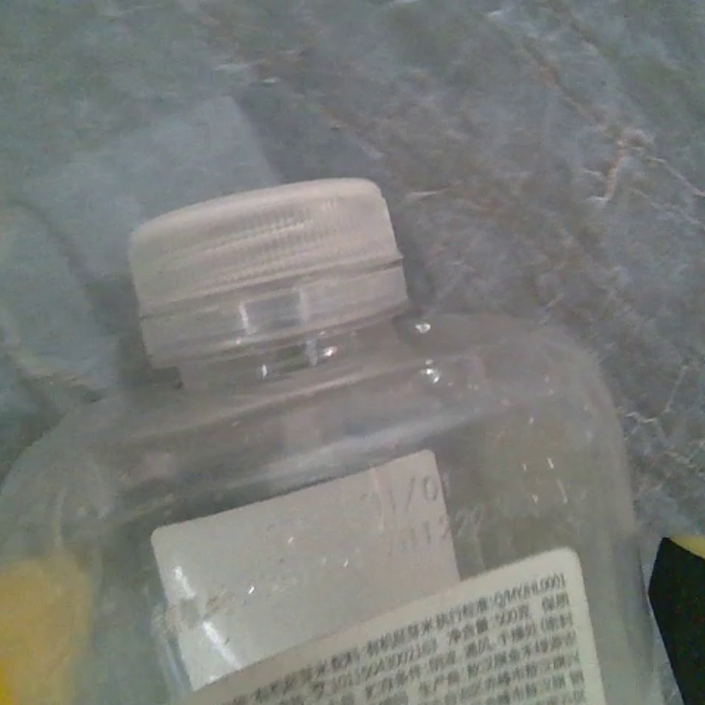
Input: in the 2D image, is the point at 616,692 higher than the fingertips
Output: No.
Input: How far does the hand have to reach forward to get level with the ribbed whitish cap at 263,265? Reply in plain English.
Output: Close to 24 mm.
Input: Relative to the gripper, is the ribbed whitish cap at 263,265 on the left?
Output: Yes.
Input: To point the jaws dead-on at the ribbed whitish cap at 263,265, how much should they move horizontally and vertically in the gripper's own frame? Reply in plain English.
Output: Move the gripper 17 mm left and 43 mm up.
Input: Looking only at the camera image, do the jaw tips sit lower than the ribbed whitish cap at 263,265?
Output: Yes.
